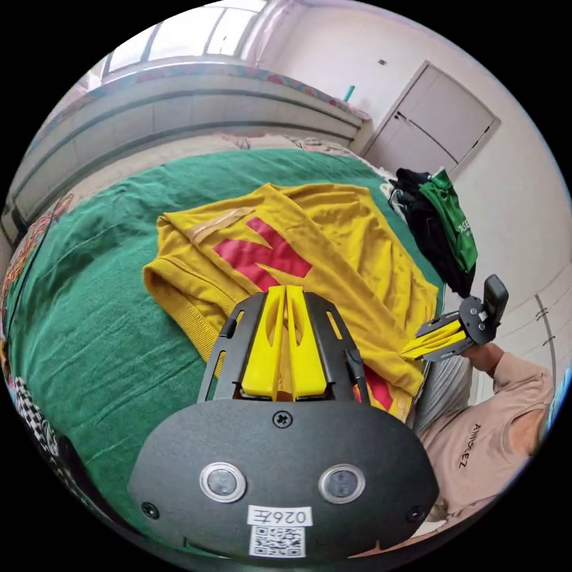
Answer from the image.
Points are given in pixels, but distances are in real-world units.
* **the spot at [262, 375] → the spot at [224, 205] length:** 27.2 cm
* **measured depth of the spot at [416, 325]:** 29.9 cm
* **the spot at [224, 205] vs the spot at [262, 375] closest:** the spot at [262, 375]
